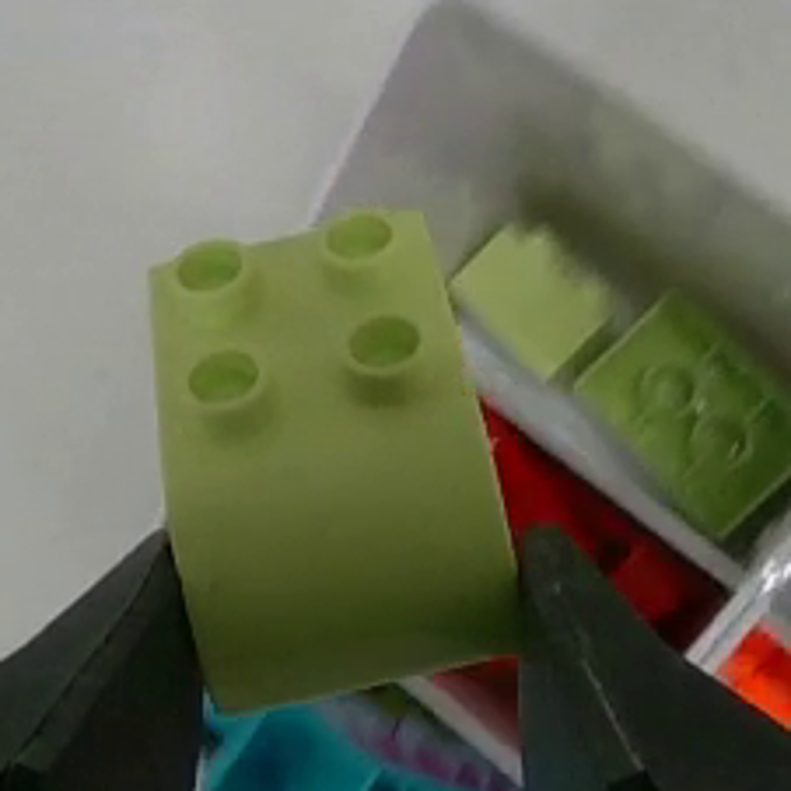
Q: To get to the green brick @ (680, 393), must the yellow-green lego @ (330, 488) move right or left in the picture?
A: right
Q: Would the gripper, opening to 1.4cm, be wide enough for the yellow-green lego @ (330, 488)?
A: no
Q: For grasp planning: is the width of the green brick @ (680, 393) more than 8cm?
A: no
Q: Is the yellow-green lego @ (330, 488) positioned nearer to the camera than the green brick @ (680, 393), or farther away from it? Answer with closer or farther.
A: closer
